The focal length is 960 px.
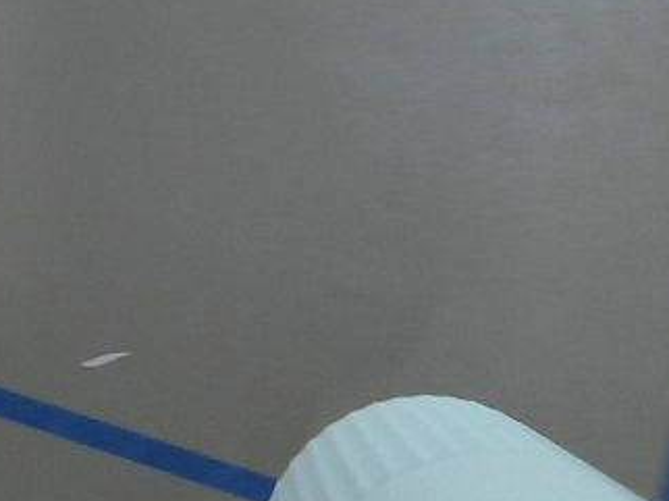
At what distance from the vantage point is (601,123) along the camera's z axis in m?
0.37

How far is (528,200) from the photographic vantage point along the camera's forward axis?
364 mm

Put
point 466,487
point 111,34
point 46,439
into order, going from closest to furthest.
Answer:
point 466,487 < point 46,439 < point 111,34

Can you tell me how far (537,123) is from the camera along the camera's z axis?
1.208ft

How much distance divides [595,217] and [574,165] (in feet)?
0.07

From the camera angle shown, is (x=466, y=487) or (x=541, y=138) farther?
(x=541, y=138)

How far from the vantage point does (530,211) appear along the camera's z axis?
14.31 inches

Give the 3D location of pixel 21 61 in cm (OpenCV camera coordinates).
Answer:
(-11.9, -7.2, 35.3)

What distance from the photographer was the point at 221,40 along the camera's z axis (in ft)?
1.19

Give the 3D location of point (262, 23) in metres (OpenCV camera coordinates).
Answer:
(-0.027, -0.087, 0.364)

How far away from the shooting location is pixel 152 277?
347 millimetres

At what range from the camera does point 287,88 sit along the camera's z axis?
361 mm

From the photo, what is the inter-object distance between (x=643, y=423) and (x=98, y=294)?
197 millimetres

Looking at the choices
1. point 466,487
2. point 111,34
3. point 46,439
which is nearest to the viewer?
point 466,487

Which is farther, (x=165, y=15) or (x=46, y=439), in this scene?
(x=165, y=15)

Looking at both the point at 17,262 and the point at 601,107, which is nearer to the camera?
the point at 17,262

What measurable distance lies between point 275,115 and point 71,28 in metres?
0.09

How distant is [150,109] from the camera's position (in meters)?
0.35

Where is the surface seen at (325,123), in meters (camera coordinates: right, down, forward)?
(-0.004, -0.048, 0.361)

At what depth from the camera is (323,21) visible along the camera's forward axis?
1.201 ft

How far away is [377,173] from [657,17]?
122 mm

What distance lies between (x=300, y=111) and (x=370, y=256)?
0.06 metres

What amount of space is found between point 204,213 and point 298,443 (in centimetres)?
8.9
